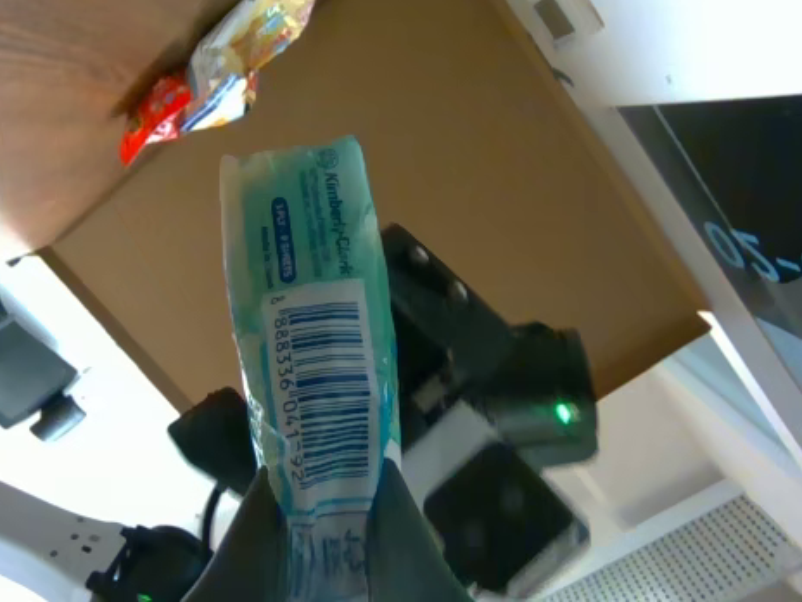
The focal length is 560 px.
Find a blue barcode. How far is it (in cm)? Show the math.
Pixel: (329, 391)
Edges: (321, 303), (340, 478)
Apparent size = √((340 - 321)² + (478 - 303)²) = 176 px
Physical size ≈ 2.3 cm
Distance = focal length × physical size / apparent size = 560 × 2.3 / 176 = 7.3 cm
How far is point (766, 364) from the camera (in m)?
0.817
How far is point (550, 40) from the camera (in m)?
0.728
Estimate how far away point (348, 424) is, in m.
0.073
